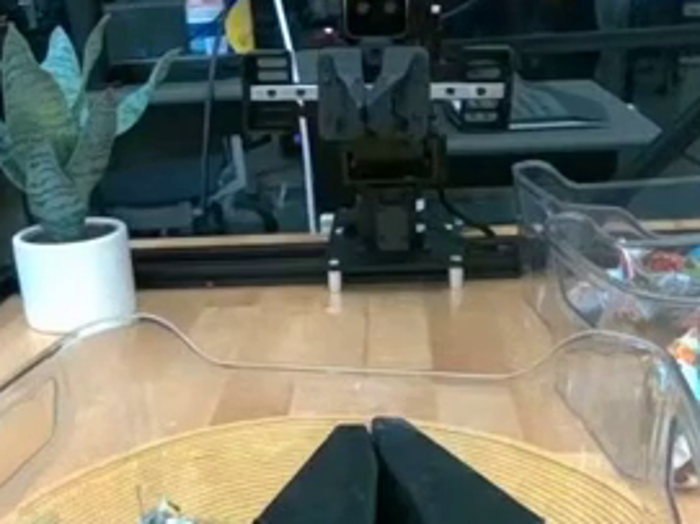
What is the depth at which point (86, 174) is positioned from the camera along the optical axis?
671 millimetres

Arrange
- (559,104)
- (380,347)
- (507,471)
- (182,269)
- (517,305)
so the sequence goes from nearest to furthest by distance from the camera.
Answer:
(507,471), (380,347), (517,305), (182,269), (559,104)

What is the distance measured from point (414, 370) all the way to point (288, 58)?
234 mm

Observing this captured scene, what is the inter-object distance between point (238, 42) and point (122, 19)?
0.218 meters

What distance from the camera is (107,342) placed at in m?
0.659

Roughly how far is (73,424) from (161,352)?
0.398ft

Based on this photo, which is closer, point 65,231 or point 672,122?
point 65,231

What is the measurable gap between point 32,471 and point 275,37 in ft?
3.626

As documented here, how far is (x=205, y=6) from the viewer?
143.8 cm

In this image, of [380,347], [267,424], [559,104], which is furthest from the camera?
[559,104]

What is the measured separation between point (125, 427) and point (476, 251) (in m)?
0.398

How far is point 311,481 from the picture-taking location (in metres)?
0.084

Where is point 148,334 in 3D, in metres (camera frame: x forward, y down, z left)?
(0.670, 0.059, 0.165)

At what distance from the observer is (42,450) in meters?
0.489

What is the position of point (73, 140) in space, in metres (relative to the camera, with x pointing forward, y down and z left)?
(0.652, -0.095, 0.219)

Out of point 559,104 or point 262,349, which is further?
point 559,104

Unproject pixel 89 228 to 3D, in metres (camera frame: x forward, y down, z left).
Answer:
(0.712, -0.029, 0.227)

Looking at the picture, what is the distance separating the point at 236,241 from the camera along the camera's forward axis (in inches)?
34.05

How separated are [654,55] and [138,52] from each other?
2659mm

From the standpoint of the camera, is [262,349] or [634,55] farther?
[634,55]

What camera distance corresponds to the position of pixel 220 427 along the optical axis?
0.506 m

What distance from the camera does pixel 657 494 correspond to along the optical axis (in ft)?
1.417

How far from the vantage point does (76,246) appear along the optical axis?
660mm
